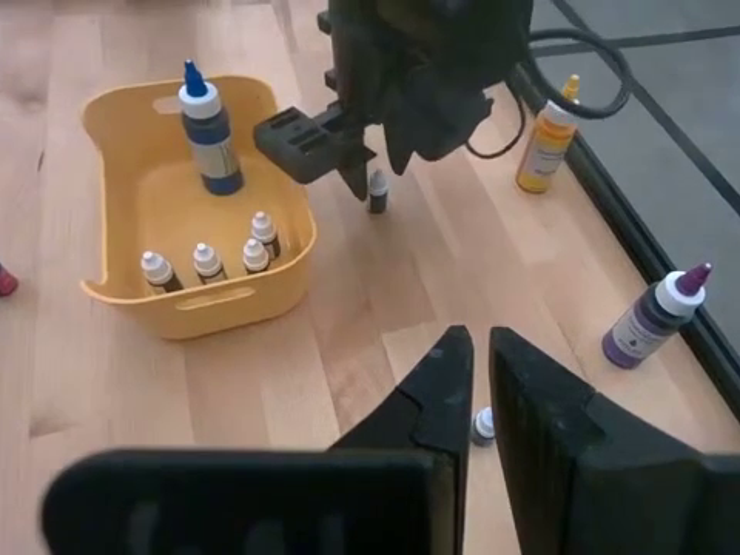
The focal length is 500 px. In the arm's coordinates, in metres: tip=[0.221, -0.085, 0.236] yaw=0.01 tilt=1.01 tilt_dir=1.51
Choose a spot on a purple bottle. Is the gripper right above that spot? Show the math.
Purple bottle: pixel (663, 310)
Going straight down, the gripper lands at: (400, 548)
Offset right in the picture ≈ 0.165 m
Offset up in the picture ≈ 0.130 m
Picture right, in the arm's axes = (cos(yaw), sin(yaw)) = (cos(0.01), sin(0.01)) = (1.000, 0.010)
Picture up, in the arm's axes = (-sin(yaw), cos(yaw)) = (-0.010, 1.000)
Move = offset right × picture right + offset up × picture up = 0.165 × (1.000, 0.010) + 0.130 × (-0.010, 1.000) = (0.164, 0.132) m
New position = tip + move = (0.221, -0.085) + (0.164, 0.132) = (0.385, 0.047) m
Distance to move = √(0.164² + 0.132²) = 0.211 m
Lined up (within 0.02 m)? 0.211 ≥ 0.02, so no
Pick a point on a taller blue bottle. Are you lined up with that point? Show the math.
Taller blue bottle: pixel (204, 114)
Going straight down, the gripper lands at: (400, 548)
Offset right in the picture ≈ -0.162 m
Offset up in the picture ≈ 0.271 m
Picture right, in the arm's axes = (cos(yaw), sin(yaw)) = (cos(0.01), sin(0.01)) = (1.000, 0.010)
Picture up, in the arm's axes = (-sin(yaw), cos(yaw)) = (-0.010, 1.000)
Move = offset right × picture right + offset up × picture up = -0.162 × (1.000, 0.010) + 0.271 × (-0.010, 1.000) = (-0.165, 0.269) m
New position = tip + move = (0.221, -0.085) + (-0.165, 0.269) = (0.056, 0.184) m
Distance to move = √((-0.165)² + 0.269²) = 0.316 m
Lined up (within 0.02 m)? 0.316 ≥ 0.02, so no
